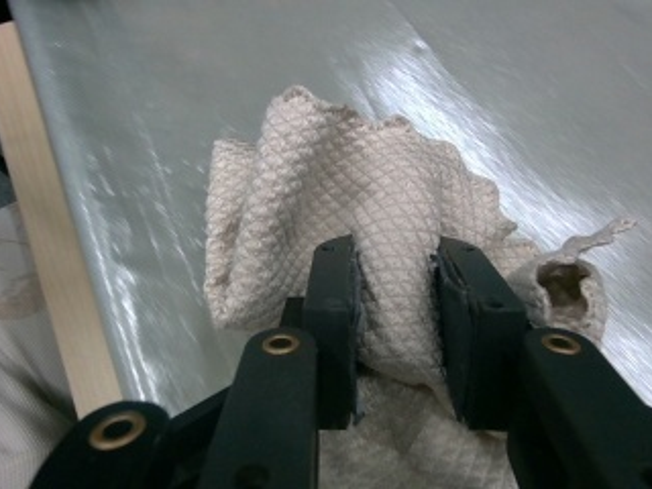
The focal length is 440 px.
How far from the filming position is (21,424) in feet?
1.043

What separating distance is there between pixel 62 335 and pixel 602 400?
12.82 inches

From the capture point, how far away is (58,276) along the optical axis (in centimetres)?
32.3

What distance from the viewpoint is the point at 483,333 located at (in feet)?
0.252

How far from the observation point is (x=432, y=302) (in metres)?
0.102

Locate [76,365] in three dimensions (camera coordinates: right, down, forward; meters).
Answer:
(-0.160, 0.078, 0.293)

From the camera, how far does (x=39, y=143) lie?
14.90 inches

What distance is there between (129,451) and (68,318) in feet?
0.958

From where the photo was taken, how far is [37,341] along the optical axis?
36.1cm

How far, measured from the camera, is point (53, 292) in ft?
1.041

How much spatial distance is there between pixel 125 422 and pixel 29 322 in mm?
364

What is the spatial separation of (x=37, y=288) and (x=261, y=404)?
1.256ft

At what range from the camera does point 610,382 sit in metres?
0.064

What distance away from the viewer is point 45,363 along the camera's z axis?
360 millimetres

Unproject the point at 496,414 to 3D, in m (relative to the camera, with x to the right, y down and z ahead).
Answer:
(0.032, 0.032, 0.081)

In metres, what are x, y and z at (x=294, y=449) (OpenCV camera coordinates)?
(-0.004, 0.025, 0.054)

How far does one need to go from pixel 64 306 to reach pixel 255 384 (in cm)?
30.0
